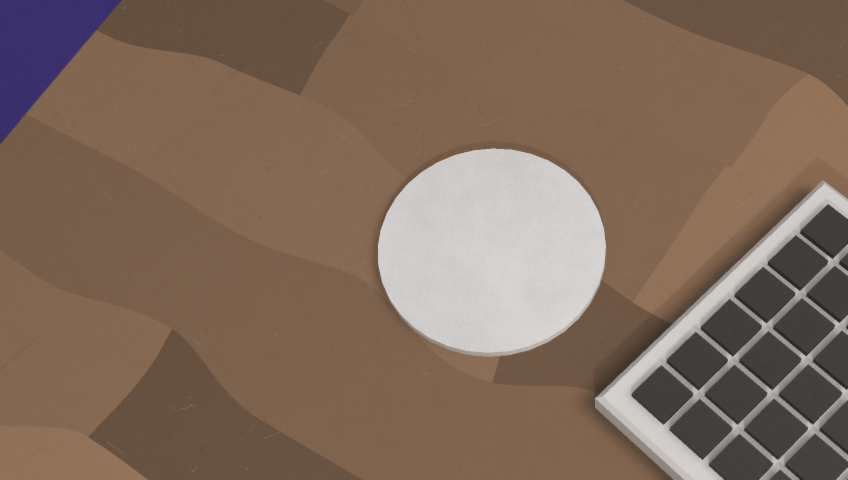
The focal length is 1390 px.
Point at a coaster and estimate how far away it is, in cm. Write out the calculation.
Pixel: (492, 252)
Opposite edges: (378, 253), (605, 253)
Span in pixels = 605 - 378 = 227 px
True span ≈ 9.2 cm
Distance from the camera = focal length × true span / span in pixels = 1390 × 9.2 / 227 = 56.3 cm
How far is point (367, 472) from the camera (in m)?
0.530
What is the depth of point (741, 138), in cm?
58.0
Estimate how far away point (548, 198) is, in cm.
57.2
